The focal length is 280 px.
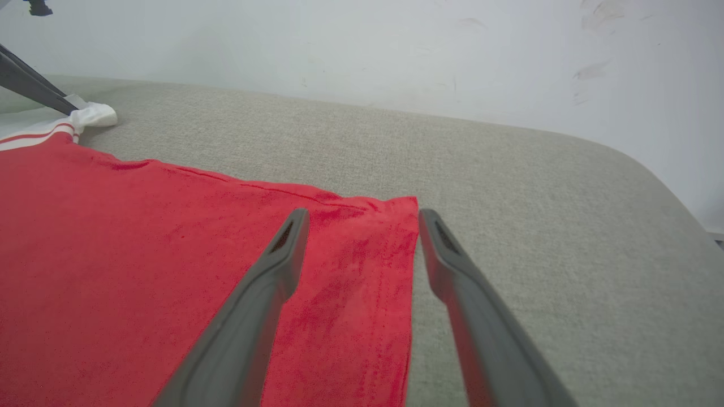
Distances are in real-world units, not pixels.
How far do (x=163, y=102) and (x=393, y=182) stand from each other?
28.0cm

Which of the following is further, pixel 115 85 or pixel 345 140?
pixel 115 85

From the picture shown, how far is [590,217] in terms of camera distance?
0.688 feet

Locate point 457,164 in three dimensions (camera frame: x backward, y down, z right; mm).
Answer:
(-243, -32, 86)

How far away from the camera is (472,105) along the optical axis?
1.613 feet

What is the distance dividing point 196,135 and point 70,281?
148 millimetres

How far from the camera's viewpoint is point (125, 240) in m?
0.16

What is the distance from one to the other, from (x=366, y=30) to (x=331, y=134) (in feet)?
0.90

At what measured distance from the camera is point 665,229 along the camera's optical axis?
211 millimetres

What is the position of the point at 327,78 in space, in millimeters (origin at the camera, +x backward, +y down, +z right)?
(-502, -222, -60)

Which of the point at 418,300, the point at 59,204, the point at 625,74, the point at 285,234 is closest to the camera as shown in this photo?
the point at 285,234

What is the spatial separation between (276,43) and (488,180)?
43.2 cm

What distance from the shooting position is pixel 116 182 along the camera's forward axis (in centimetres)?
19.5

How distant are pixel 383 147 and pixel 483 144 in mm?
106

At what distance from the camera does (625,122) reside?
463mm

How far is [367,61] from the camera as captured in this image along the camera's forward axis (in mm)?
470

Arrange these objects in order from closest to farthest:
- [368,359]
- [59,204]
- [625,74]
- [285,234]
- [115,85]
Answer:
[285,234], [368,359], [59,204], [115,85], [625,74]

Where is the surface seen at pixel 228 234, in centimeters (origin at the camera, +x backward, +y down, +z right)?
(-17.0, 2.1, -8.1)

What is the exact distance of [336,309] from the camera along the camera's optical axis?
142 millimetres

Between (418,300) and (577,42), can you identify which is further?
(577,42)

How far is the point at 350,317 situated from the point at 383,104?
1.478ft

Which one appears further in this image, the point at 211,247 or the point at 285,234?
the point at 211,247

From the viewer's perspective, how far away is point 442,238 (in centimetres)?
9.0
